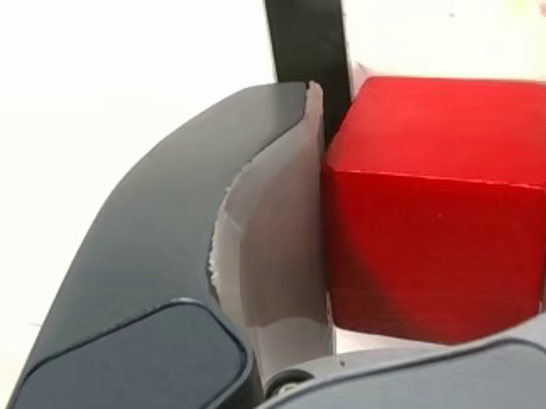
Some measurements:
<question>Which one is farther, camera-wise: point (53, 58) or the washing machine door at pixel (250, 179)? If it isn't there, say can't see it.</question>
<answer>can't see it</answer>
<question>How far does the camera sit from the red cube at pixel (442, 208)? [cm]
If it isn't there, say can't see it.</question>
<answer>11 cm.</answer>
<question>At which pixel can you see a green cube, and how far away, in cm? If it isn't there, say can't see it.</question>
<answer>can't see it</answer>
